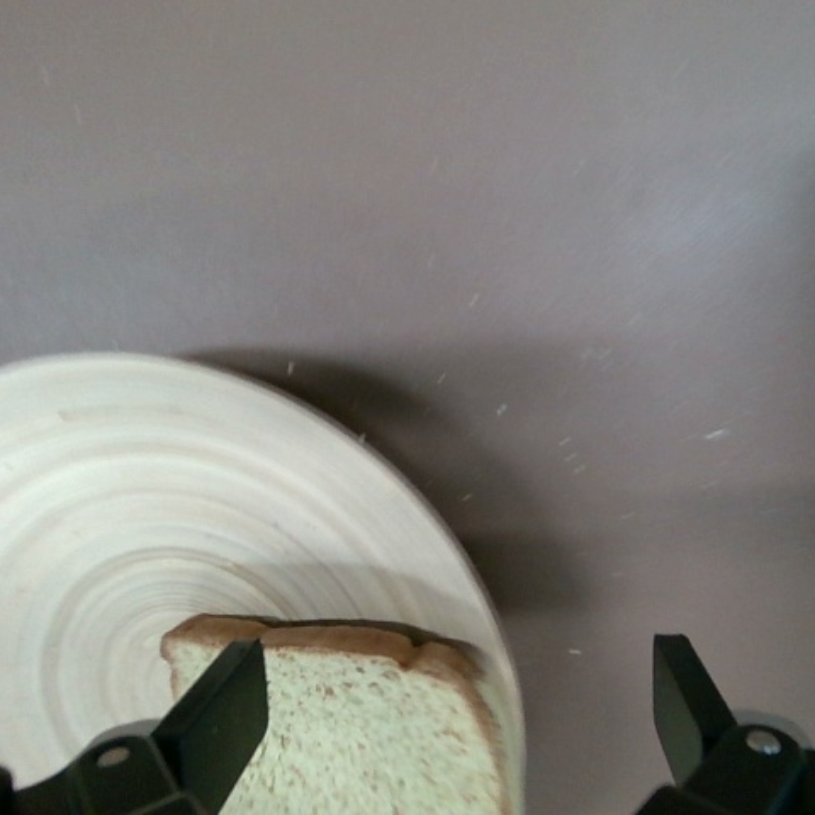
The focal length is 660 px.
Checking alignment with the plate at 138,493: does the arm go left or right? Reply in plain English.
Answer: Left, judging by the image.
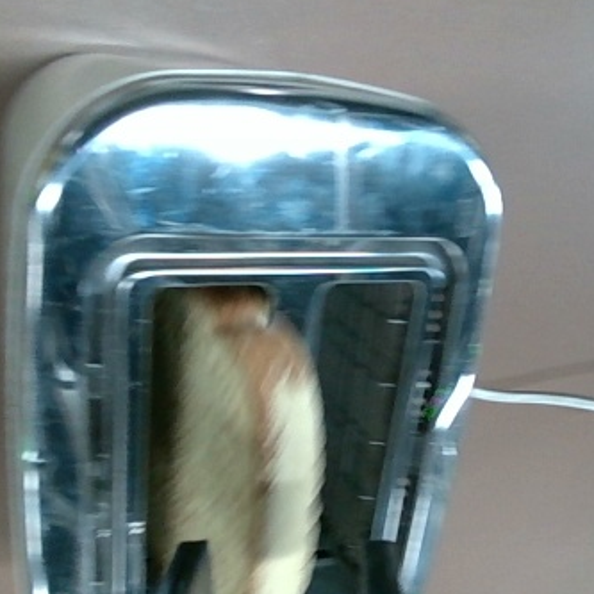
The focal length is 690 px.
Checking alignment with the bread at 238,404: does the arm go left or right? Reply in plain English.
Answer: Left, judging by the image.
